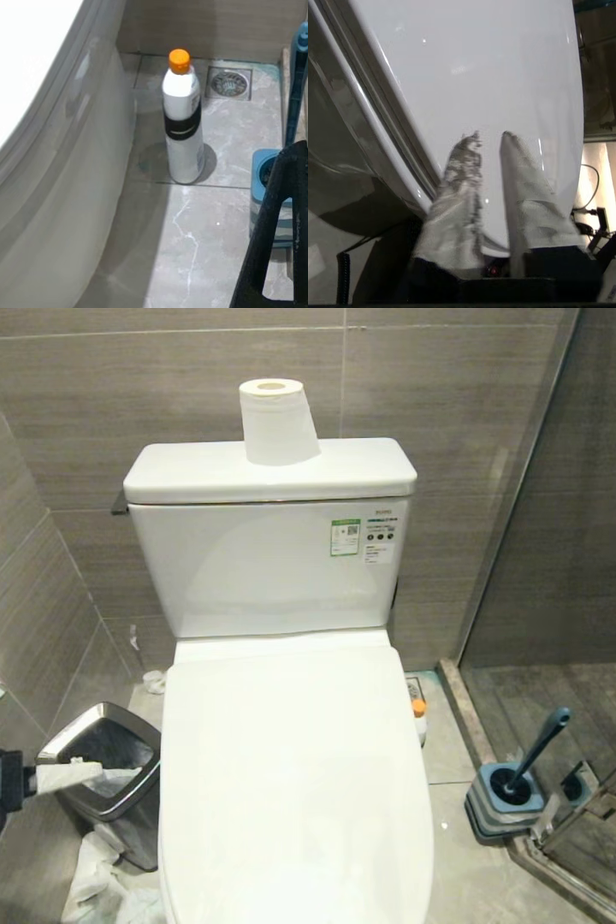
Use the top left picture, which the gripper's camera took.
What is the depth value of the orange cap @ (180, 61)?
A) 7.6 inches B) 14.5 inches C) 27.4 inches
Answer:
C) 27.4 inches
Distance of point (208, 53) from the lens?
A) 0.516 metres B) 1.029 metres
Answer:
B) 1.029 metres
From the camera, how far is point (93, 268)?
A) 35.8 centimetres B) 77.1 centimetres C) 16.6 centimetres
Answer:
B) 77.1 centimetres
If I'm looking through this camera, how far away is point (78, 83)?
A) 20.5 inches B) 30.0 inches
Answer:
A) 20.5 inches
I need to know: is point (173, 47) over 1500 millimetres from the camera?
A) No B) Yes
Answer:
A) No
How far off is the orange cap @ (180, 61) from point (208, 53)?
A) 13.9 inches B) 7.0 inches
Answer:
A) 13.9 inches
